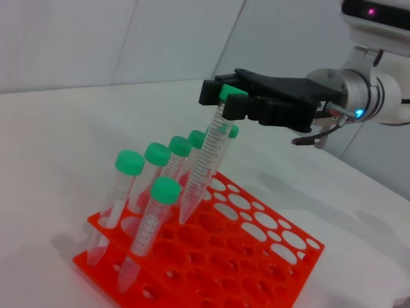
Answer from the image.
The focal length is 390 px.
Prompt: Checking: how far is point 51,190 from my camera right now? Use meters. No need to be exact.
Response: 0.42 m

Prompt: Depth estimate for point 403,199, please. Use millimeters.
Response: 884 mm

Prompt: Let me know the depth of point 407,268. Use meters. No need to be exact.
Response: 0.61 m

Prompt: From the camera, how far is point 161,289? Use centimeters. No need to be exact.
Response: 35 cm

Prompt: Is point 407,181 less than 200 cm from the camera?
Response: yes

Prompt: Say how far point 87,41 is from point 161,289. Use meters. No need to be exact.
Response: 0.43 m

